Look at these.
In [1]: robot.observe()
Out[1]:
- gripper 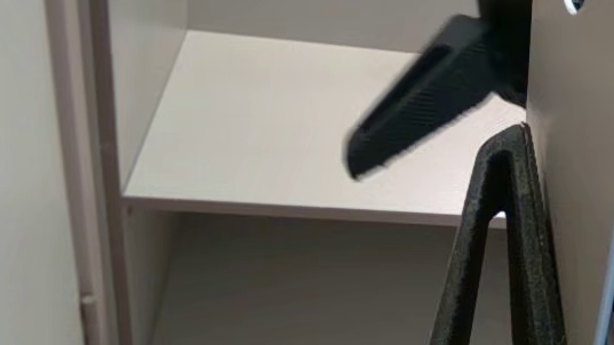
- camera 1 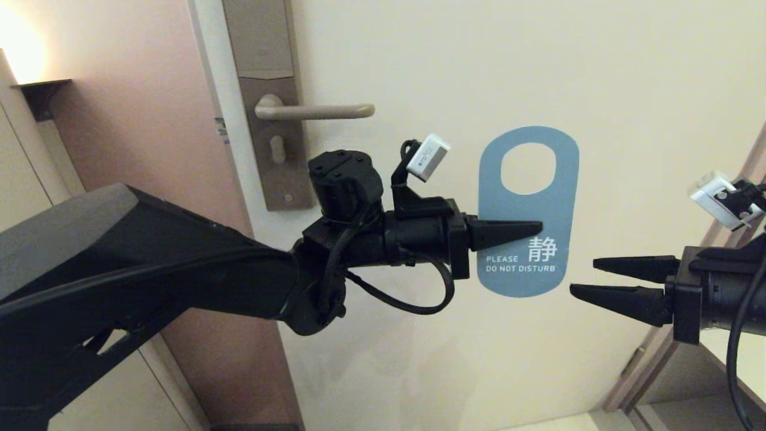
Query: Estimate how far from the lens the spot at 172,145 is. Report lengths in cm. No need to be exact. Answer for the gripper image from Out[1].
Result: 99cm
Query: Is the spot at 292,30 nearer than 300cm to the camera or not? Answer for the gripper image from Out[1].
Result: yep
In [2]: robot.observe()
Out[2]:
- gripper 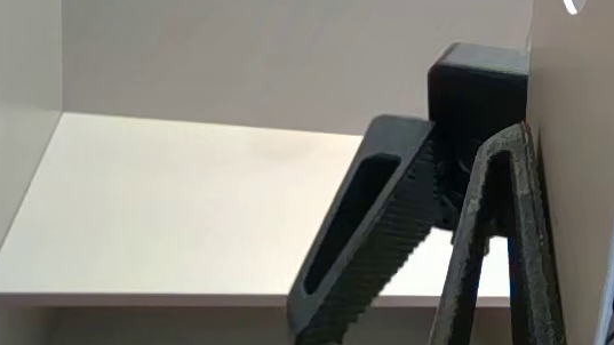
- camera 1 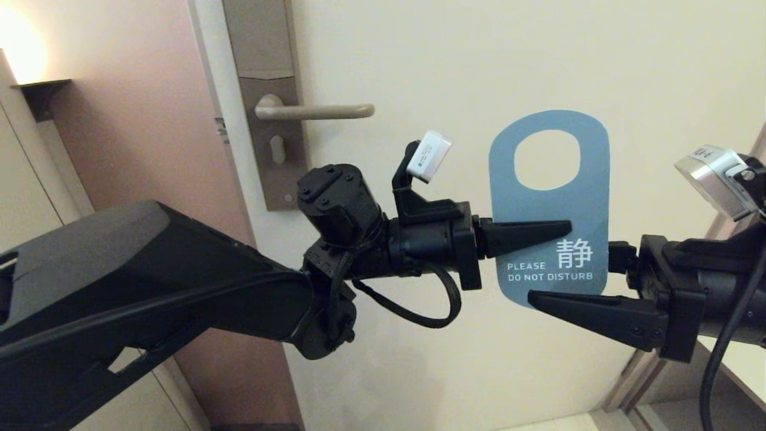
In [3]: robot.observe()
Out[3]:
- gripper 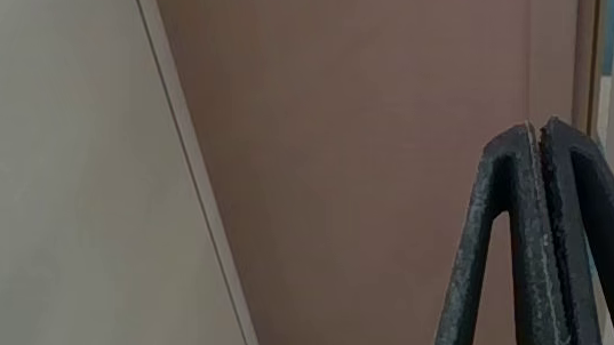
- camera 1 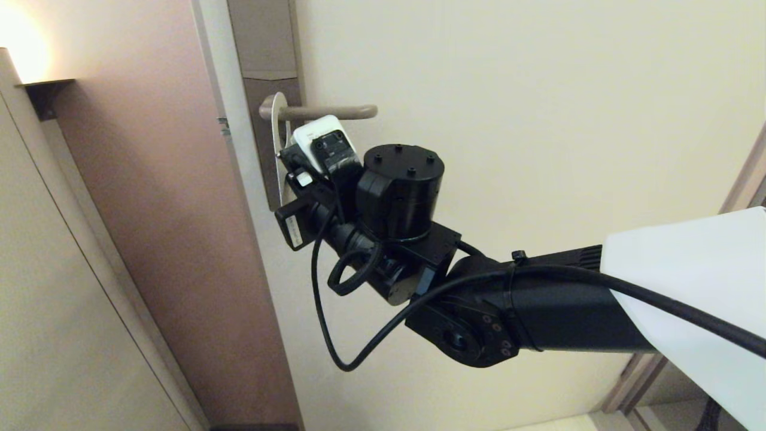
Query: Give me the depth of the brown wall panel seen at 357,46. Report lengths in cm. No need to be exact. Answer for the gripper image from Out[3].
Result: 57cm
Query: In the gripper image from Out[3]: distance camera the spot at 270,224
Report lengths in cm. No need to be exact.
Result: 68cm
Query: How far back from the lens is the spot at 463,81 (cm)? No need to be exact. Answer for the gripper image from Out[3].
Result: 58cm
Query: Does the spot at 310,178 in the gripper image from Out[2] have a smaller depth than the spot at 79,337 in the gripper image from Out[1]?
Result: nope
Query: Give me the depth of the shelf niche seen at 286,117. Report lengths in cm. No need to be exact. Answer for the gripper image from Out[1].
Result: 108cm
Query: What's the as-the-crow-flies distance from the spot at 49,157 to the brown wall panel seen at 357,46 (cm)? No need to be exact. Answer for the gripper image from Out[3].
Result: 28cm
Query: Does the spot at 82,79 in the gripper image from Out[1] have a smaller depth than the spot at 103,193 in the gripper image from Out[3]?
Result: nope
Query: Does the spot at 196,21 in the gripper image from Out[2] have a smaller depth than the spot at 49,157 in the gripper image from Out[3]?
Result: nope
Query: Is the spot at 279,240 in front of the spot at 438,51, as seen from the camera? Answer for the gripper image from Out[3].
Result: nope
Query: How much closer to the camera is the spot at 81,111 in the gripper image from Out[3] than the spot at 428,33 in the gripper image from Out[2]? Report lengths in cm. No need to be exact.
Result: 85cm
